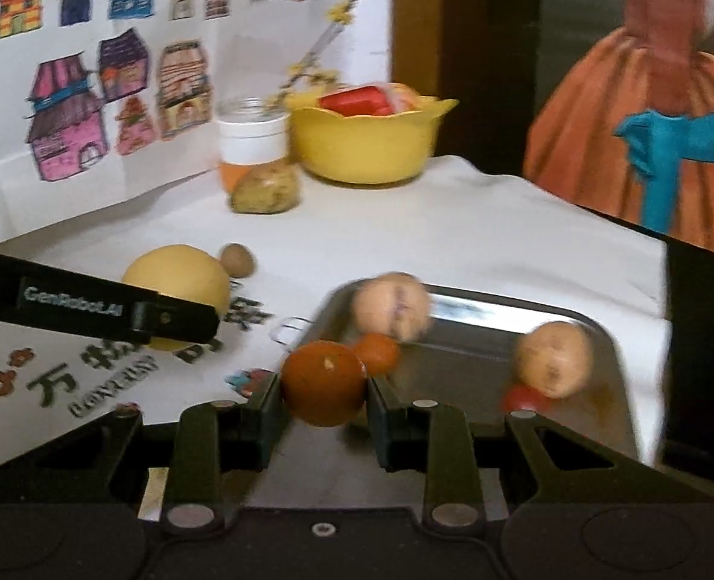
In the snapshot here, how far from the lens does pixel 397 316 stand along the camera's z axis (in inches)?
10.63

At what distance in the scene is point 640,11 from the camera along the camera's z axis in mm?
531

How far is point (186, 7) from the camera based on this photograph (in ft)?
1.24

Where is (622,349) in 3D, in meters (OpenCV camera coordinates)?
(0.194, 0.044, 0.286)

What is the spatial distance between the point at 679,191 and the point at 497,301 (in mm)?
604

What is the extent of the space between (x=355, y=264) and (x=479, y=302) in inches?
4.61

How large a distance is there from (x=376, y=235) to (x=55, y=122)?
0.32 metres

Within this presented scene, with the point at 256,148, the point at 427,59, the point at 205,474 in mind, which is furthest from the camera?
the point at 427,59

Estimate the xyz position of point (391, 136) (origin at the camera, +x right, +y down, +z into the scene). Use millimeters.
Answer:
(39, -166, 470)

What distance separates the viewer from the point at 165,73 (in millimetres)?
390

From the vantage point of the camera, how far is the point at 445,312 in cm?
31.5

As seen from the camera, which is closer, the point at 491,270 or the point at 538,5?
the point at 491,270

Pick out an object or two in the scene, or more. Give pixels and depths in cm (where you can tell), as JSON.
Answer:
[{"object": "orange", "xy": [323, 384], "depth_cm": 13.3}, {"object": "yellow fruit", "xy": [177, 284]}]

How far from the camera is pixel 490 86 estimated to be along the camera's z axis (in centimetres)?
74.5

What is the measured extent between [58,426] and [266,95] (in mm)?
458

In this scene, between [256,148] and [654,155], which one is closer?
[256,148]

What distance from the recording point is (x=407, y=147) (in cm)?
49.3

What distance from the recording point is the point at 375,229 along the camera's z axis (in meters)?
0.44
